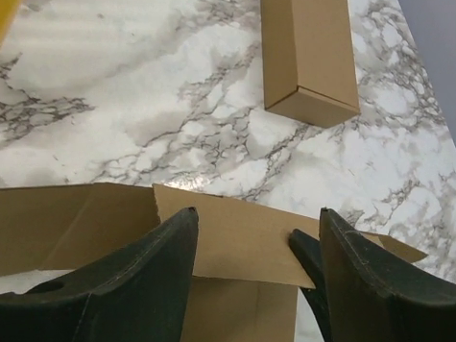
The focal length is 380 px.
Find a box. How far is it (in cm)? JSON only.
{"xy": [307, 53], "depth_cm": 37.2}
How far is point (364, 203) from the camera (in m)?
0.451
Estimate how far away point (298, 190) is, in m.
0.390
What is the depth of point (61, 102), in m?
0.270
